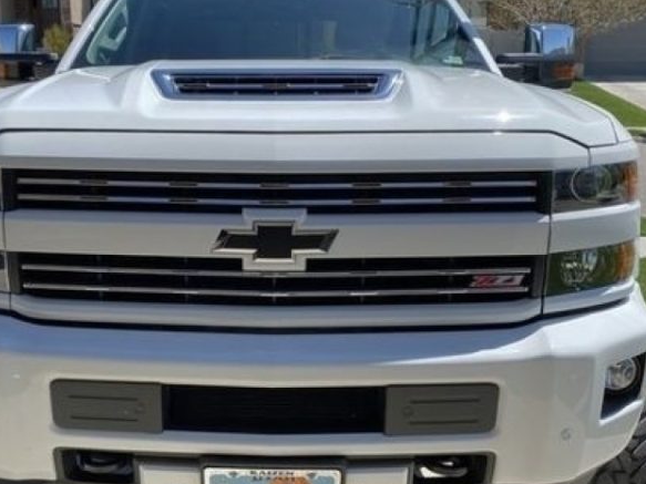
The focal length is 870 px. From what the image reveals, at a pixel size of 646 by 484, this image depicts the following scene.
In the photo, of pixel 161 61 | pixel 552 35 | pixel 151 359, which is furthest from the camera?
pixel 552 35

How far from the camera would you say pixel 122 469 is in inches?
87.7

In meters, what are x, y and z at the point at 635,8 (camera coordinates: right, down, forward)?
(10.31, -7.74, 29.75)

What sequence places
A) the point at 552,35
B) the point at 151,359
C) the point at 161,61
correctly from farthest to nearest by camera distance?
the point at 552,35
the point at 161,61
the point at 151,359

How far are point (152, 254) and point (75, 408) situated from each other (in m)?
0.43

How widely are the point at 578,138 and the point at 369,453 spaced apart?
973 millimetres

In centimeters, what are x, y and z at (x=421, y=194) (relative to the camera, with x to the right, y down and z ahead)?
(25, -12, 222)

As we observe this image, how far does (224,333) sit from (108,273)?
34cm

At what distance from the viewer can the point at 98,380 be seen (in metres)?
2.10

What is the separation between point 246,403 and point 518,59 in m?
1.98

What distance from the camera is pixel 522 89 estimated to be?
278 cm

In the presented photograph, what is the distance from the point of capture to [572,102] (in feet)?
8.94

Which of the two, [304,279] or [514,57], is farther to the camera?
[514,57]

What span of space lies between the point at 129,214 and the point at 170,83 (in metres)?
0.54

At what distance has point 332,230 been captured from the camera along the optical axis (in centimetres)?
214

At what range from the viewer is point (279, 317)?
2.16 meters

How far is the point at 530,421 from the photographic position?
2.19 metres

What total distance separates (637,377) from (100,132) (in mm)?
1576

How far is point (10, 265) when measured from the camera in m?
2.19

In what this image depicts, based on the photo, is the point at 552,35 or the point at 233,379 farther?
the point at 552,35

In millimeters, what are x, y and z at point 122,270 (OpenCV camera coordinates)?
(-509, 73, 2173)

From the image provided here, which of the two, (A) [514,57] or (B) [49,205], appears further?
(A) [514,57]

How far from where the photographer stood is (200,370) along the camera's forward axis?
209 centimetres
